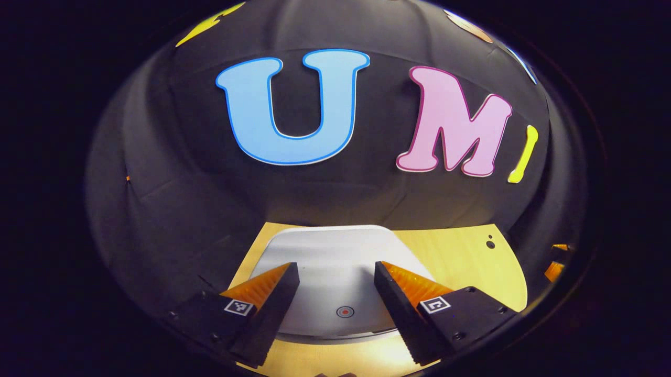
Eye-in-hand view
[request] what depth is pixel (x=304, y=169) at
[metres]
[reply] That's 0.415 metres.
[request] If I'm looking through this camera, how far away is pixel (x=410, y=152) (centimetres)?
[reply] About 36.7 centimetres from the camera.
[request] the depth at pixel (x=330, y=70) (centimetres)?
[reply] Close to 25.0 centimetres.
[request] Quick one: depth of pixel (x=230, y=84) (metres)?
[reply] That's 0.245 metres.
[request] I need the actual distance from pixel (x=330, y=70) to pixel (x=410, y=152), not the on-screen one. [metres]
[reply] Approximately 0.279 metres.
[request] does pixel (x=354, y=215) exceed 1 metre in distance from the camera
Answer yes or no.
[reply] no
